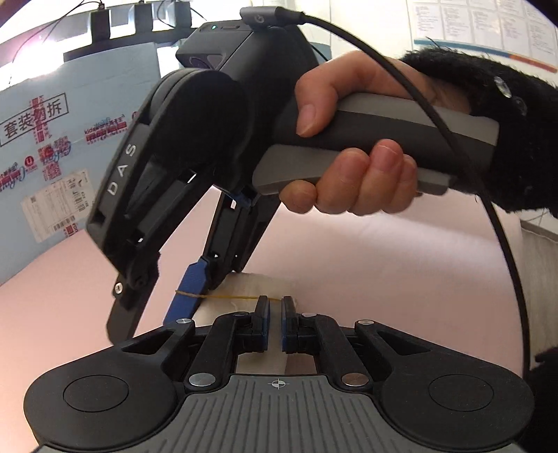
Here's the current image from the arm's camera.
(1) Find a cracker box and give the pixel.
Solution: This photo doesn't show any cracker box.
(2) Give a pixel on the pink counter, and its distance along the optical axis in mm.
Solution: <366, 265>, 209 millimetres
